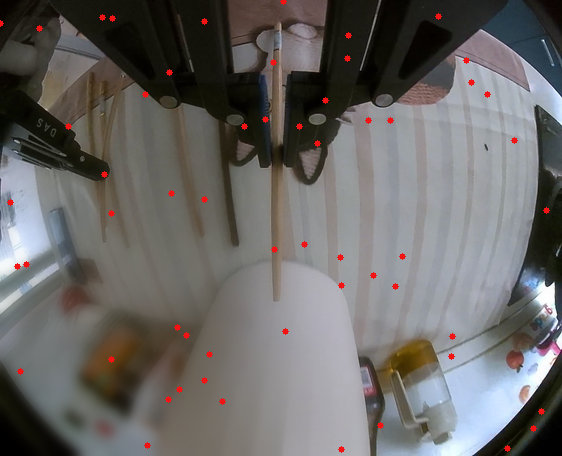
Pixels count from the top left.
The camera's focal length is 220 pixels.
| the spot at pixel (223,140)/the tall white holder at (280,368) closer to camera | The tall white holder at (280,368) |
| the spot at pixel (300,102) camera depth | 70 millimetres |
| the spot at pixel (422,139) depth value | 180 millimetres |
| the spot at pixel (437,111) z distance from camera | 168 millimetres |
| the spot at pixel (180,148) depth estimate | 218 millimetres |
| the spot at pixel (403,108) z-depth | 174 millimetres |
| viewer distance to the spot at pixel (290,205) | 219 millimetres |
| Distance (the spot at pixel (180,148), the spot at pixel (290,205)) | 140 millimetres |
